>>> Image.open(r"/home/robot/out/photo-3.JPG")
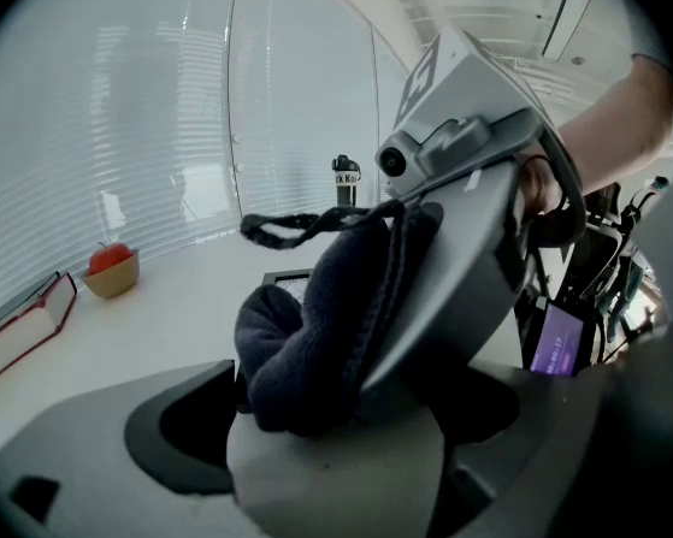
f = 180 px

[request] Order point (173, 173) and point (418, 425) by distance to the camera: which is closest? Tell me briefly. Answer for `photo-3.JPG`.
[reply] It's point (418, 425).
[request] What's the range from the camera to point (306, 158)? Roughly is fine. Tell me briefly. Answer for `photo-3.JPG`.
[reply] The depth is 712 millimetres.
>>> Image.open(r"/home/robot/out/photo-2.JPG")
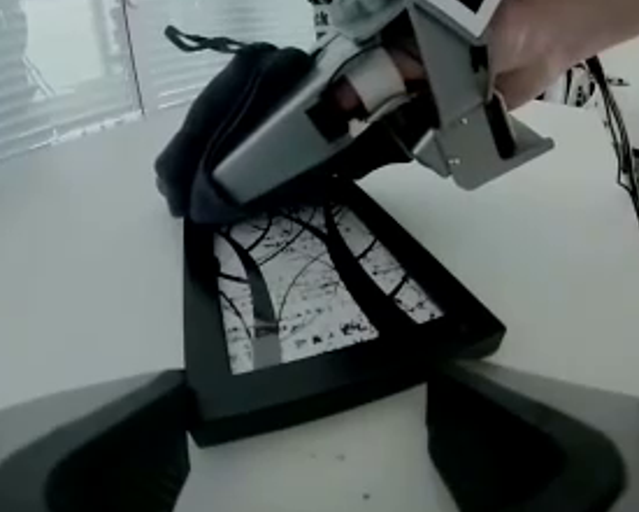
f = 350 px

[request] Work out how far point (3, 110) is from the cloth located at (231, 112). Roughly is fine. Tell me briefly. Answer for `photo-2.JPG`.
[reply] Estimated: 481 millimetres.
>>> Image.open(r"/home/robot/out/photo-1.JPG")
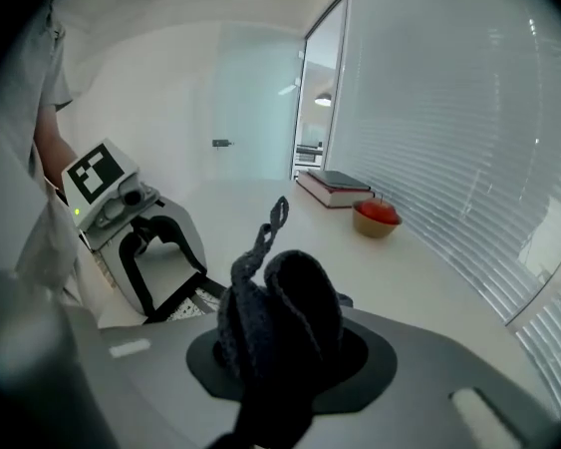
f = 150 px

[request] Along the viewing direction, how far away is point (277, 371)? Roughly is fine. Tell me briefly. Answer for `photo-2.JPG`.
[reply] It's 134 millimetres away.
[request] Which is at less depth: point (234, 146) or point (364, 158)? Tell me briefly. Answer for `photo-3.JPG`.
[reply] Point (234, 146) sits closer.
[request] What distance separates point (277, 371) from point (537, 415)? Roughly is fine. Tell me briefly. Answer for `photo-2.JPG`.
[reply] Just about 90 millimetres.
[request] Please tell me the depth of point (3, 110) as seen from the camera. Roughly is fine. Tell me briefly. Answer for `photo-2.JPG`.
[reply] Point (3, 110) sits about 361 millimetres away.
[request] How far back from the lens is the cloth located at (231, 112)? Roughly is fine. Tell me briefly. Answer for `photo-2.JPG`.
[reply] Looks like 150 millimetres.
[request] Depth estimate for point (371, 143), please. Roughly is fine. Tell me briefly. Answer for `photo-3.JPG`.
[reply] 1095 millimetres from the camera.
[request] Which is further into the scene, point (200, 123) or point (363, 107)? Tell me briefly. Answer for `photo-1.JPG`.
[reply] Point (200, 123), I'd say.
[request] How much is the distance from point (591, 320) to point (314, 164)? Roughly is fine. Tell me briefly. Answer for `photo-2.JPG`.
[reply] About 149 millimetres, straight-line.
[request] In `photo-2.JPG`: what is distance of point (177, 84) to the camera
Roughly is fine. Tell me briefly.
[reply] I'd say 583 millimetres.
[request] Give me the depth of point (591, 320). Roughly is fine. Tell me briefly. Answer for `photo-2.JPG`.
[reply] 144 millimetres or so.
